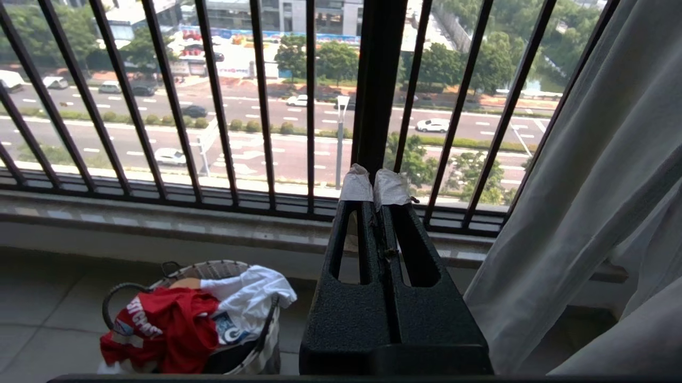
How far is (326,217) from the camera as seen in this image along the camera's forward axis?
3.784 ft

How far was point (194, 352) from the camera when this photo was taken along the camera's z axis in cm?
70.7

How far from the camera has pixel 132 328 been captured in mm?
698

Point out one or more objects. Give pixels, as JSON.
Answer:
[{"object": "laundry basket", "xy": [263, 341]}, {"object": "white garment", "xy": [251, 293]}]

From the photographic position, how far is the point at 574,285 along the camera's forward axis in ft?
1.63
